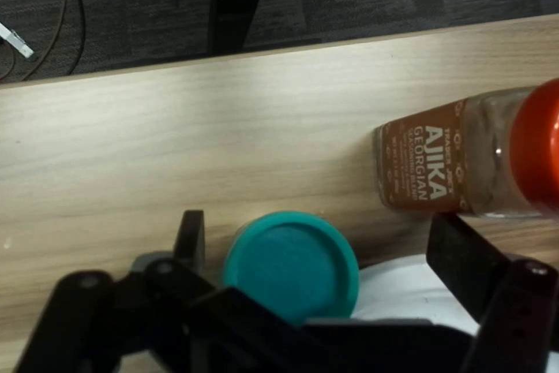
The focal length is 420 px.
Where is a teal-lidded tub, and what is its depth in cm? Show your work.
Position in the image: (294, 267)
Edges: (239, 233), (357, 299)
Span in the image = sqrt((357 - 239)^2 + (299 - 233)^2) = 135 px
Actual span: about 5.0 cm
Depth = focal length * actual span / span in the image = 420 * 5.0 / 135 = 15.6 cm
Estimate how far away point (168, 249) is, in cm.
20.3
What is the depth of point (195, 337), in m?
0.095
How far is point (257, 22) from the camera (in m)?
1.335
